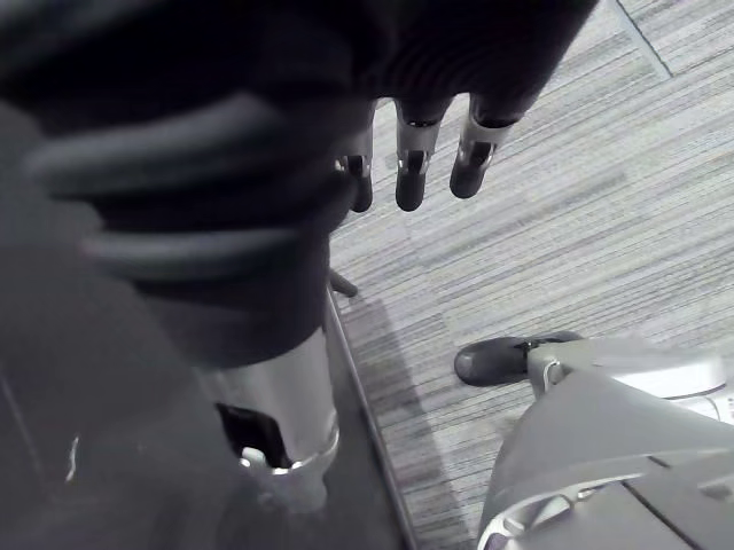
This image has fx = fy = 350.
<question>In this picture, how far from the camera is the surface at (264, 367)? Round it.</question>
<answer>7 cm</answer>
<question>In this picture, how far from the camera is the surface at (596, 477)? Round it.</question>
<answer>9 cm</answer>
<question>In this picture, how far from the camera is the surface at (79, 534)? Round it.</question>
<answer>13 cm</answer>
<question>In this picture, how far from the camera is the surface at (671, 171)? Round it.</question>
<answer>55 cm</answer>
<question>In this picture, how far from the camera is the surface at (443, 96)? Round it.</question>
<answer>7 cm</answer>
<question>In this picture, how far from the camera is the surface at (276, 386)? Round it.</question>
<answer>7 cm</answer>
